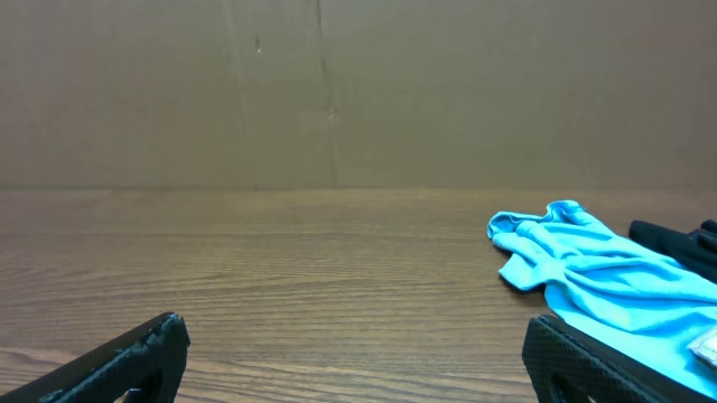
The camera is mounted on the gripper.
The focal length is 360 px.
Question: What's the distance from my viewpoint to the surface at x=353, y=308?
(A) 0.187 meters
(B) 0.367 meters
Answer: (B) 0.367 meters

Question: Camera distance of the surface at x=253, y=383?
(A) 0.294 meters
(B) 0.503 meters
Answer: (A) 0.294 meters

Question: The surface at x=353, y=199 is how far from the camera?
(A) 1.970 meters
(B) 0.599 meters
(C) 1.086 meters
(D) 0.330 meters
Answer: (B) 0.599 meters

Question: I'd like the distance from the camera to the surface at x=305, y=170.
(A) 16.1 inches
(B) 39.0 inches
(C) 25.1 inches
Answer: (C) 25.1 inches

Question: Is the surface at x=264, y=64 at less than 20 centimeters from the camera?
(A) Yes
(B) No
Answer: (B) No

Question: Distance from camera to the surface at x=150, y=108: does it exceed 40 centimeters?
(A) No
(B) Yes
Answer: (B) Yes

